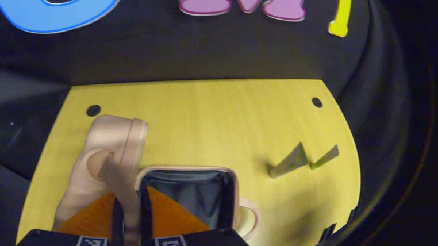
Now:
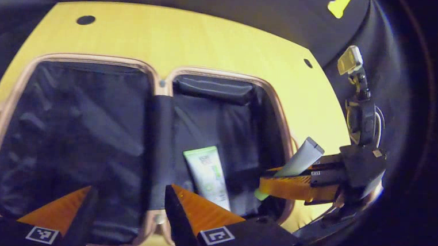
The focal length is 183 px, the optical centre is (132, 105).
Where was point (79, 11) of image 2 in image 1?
[89, 95]
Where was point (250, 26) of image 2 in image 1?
[252, 77]
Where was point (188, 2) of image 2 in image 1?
[180, 73]
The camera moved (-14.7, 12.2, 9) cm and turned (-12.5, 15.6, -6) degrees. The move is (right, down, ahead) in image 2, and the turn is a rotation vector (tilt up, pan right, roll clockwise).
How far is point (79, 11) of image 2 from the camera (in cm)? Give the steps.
Same point in image 1: (89, 95)
Lens distortion: too large to triangulate
Depth by eye ≈ 46.5 cm
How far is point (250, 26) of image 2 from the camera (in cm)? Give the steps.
Same point in image 1: (252, 77)
Lens distortion: too large to triangulate
Depth by eye ≈ 49.6 cm
